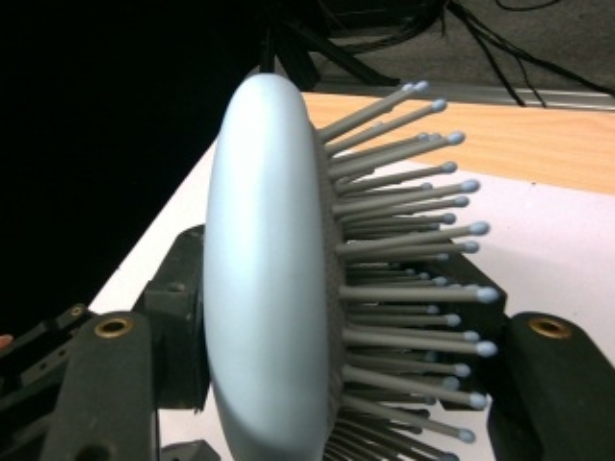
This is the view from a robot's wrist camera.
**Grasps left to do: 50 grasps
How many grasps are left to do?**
There are 50 grasps left to do.

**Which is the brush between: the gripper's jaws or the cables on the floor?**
The gripper's jaws

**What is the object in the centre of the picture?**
A hairbrush

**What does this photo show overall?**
A pale blue hairbrush with grey, ball-tipped bristles is held upright between the black jaws of a gripper. Beneath it is a white surface with a strip of light wood beyond, and dark cables lie on the grey floor in the background. The left side of the scene is mostly black.

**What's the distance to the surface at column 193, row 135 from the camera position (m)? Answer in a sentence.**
It's about 1.43 m away.

